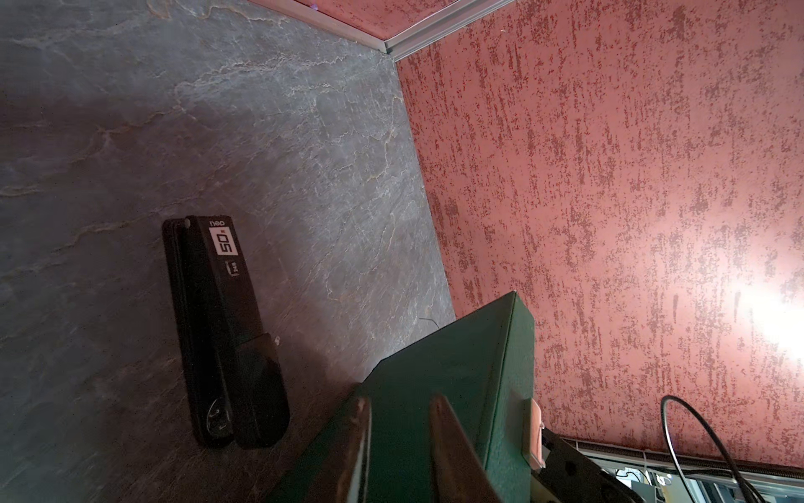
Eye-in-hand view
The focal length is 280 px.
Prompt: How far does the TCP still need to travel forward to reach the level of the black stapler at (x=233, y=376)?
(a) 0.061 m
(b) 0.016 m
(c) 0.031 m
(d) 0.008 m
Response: (a) 0.061 m

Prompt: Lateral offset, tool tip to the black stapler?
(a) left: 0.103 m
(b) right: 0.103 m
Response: (a) left: 0.103 m

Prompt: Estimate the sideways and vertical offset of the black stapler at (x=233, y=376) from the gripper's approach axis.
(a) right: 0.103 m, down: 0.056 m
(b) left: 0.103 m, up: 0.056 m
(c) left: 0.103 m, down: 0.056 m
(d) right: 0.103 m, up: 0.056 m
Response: (c) left: 0.103 m, down: 0.056 m

